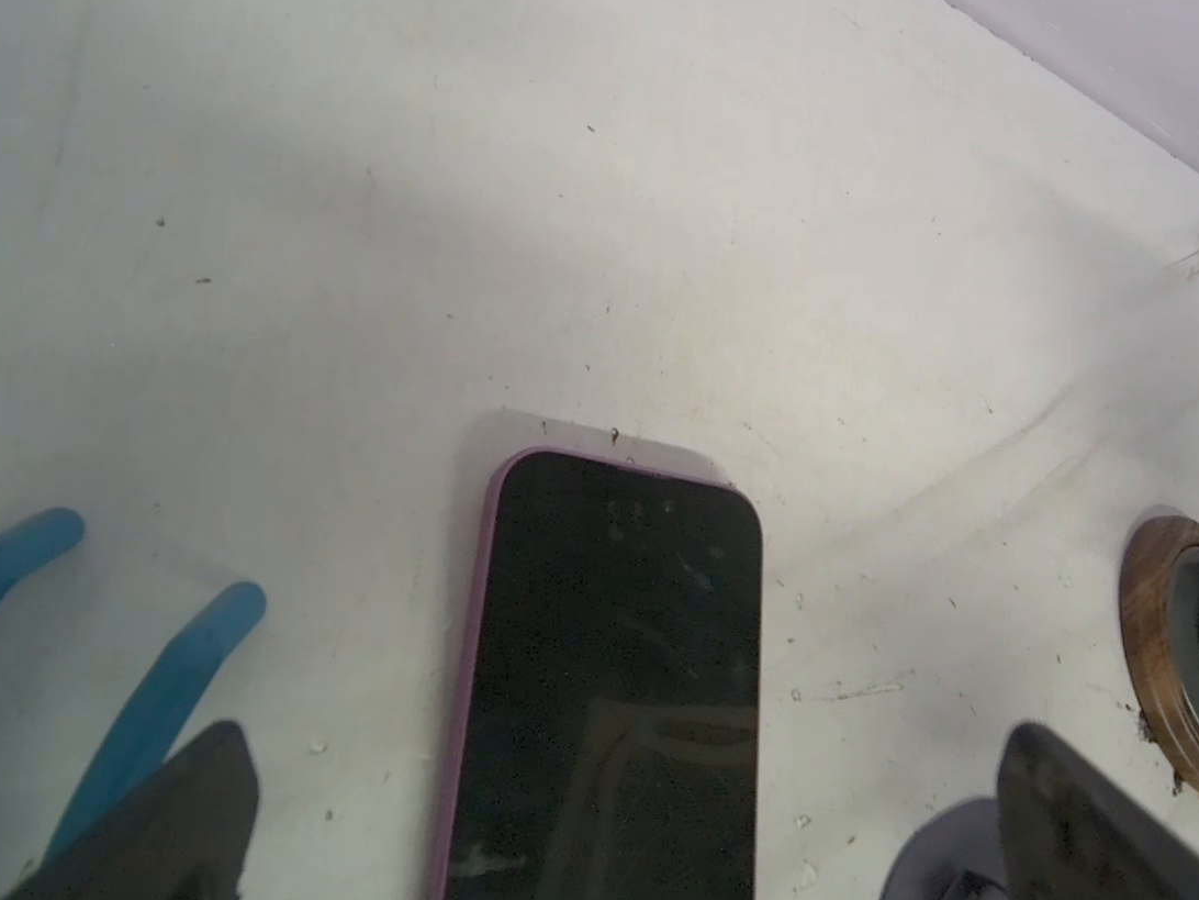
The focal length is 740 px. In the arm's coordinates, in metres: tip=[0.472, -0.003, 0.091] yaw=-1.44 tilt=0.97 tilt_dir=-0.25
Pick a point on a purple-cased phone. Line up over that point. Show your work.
Purple-cased phone: at (602, 723)
Going straight down, the gripper lands at: (488, 738)
Gap right in the image ~ 0.024 m
Gap up in the image ~ 0.002 m
Image right, in the arm's axes = (cos(yaw), sin(yaw)) = (cos(-1.44), sin(-1.44)) = (0.130, -0.991)
Image up, in the arm's axes = (-sin(yaw), cos(yaw)) = (0.991, 0.130)
Move = gap right * image right + gap up * image up = 0.024 * (0.130, -0.991) + 0.002 * (0.991, 0.130) = (0.005, -0.024) m
Target = tip + move = (0.472, -0.003) + (0.005, -0.024) = (0.477, -0.027) m
Distance to move = sqrt(0.005**2 + (-0.024)**2) = 0.025 m
Lined up before the move (within 0.02 m)? 0.025 >= 0.02, so no
